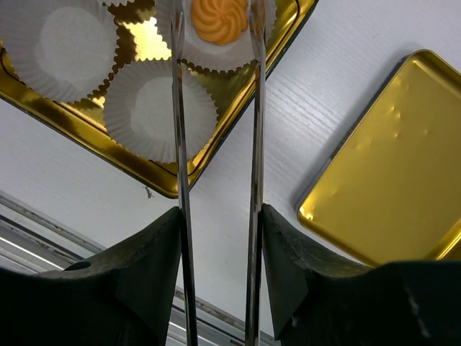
**Question:** Along the horizontal axis, does the gripper sit right of the gold tin @ x=383, y=200?
(A) No
(B) Yes
**Answer:** A

**Question:** Is the gold tin @ x=383, y=200 found to the left or right of the white pleated paper cup @ x=60, y=42 in this wrist-cam image?
(A) right
(B) left
**Answer:** A

**Question:** Within the camera frame, is the gold tin @ x=383, y=200 situated up or down from the white pleated paper cup @ x=60, y=42?
(A) down
(B) up
**Answer:** A

